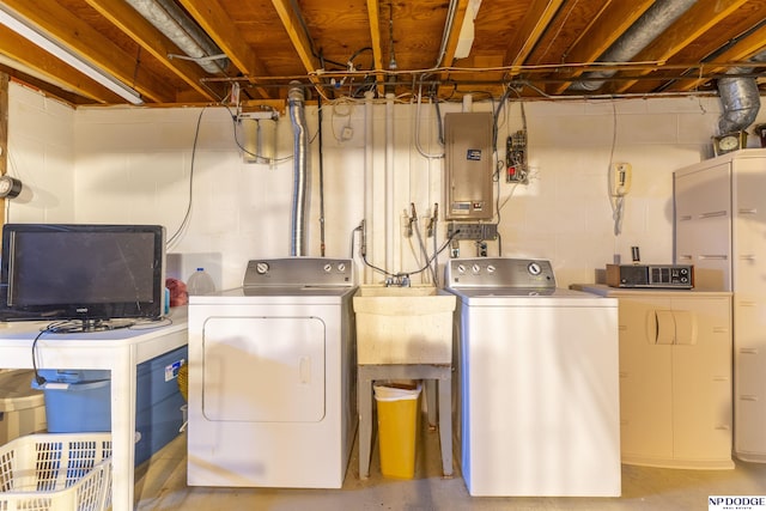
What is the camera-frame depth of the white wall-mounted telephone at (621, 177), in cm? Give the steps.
Opposite edges: (620, 162), (620, 197)
Physical size parallel to the image plane ≈ 23.9 cm
Size in the image = 197 − 162 = 35 px
Focal length ≈ 350 px
Depth = focal length × physical size ÷ size in the image = 350 × 23.9 ÷ 35 = 239.0 cm
